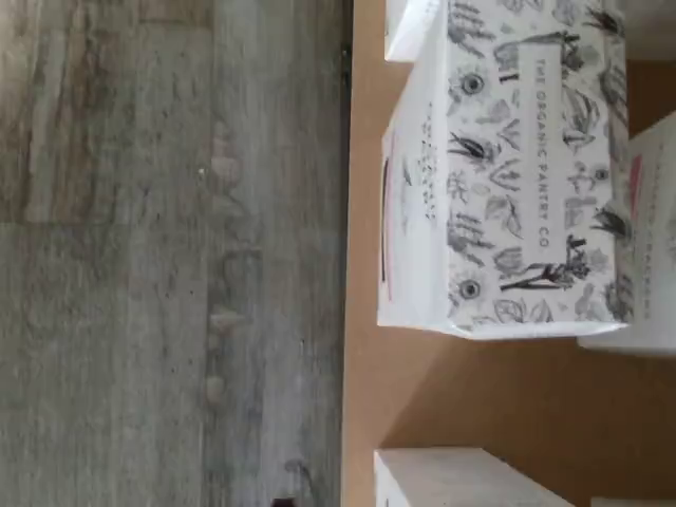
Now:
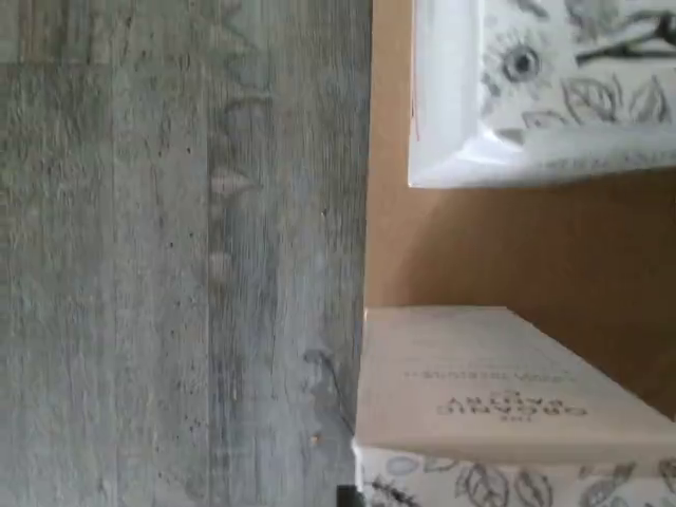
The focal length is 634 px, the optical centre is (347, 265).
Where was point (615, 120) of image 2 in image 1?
[523, 322]
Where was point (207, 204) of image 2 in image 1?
[205, 336]
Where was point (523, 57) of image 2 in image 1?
[471, 286]
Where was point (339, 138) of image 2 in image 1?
[315, 283]
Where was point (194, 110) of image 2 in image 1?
[198, 260]
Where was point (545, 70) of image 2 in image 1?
[483, 293]
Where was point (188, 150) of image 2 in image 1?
[191, 292]
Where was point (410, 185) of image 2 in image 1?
[379, 324]
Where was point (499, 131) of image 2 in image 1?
[459, 326]
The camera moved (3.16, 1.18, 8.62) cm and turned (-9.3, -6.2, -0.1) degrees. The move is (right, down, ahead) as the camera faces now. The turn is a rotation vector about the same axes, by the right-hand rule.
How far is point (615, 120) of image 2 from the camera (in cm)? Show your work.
In image 1: (523, 322)
Lens distortion: small
With the camera's turn undone = (523, 322) rotated by (9.3, 6.2, 0.1) degrees = (599, 219)
Parallax in y = 219 − 120 = 99 px
Pixels from centre = 219 − 265 = -46 px
Depth = (focal length × move down − pixels from centre × move ahead) ÷ parallax = (634 × 1.18 − (-46) × 8.62) ÷ 99 = (748.12 − (-396.52)) ÷ 99 = 1144.64 ÷ 99 = 11.6 cm
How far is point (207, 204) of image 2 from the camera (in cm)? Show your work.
In image 1: (205, 336)
Lens distortion: small
With the camera's turn undone = (205, 336) rotated by (9.3, 6.2, 0.1) degrees = (276, 232)
Parallax in x = 276 − 207 = 69 px
Pixels from centre = 276 − 347 = -71 px
Depth = (focal length × move right − pixels from centre × move ahead) ÷ parallax = (634 × 3.16 − (-71) × 8.62) ÷ 69 = (2003.44 − (-612.02)) ÷ 69 = 2615.46 ÷ 69 = 37.9 cm
